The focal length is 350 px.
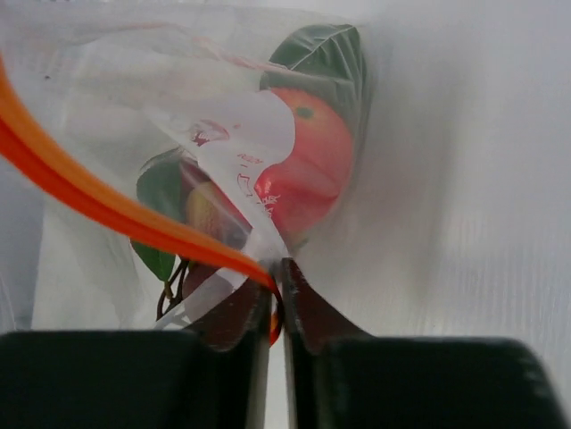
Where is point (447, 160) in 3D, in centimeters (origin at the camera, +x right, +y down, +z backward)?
(10.2, -3.6, -21.9)

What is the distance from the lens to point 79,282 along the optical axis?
0.483 m

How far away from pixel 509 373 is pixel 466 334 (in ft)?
0.670

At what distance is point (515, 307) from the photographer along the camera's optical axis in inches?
7.62

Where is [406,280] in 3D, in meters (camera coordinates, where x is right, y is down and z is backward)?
(0.079, 0.041, -0.229)

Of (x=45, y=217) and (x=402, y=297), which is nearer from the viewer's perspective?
(x=402, y=297)

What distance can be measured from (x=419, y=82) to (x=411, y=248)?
11.1 centimetres

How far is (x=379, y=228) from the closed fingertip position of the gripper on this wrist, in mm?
116

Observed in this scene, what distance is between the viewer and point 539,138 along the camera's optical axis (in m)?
0.192

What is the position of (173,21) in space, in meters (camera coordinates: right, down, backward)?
(-0.123, -0.215, -0.380)

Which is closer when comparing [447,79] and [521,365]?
[521,365]

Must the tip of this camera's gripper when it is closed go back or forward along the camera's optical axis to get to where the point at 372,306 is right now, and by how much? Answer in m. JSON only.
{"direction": "forward", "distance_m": 0.092}

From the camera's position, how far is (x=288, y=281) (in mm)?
116

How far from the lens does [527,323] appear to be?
0.190 metres

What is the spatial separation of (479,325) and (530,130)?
0.115 meters

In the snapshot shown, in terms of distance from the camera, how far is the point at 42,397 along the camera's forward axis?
29 mm

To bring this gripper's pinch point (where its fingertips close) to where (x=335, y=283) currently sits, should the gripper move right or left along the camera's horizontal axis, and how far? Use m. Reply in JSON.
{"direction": "right", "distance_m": 0.040}

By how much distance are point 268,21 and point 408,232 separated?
0.742 feet

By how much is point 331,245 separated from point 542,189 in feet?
0.440

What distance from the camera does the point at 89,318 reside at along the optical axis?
18.16 inches

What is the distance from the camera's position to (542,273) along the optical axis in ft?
0.616

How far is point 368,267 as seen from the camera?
244mm

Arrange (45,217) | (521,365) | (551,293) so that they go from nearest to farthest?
(521,365) → (551,293) → (45,217)

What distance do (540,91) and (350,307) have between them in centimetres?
17.5

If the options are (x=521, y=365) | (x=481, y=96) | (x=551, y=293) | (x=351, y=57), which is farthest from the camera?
(x=351, y=57)

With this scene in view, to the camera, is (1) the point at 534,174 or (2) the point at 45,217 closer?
(1) the point at 534,174

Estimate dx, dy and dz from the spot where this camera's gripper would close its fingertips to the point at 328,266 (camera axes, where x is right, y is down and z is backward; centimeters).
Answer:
(3.6, 1.7, -11.3)
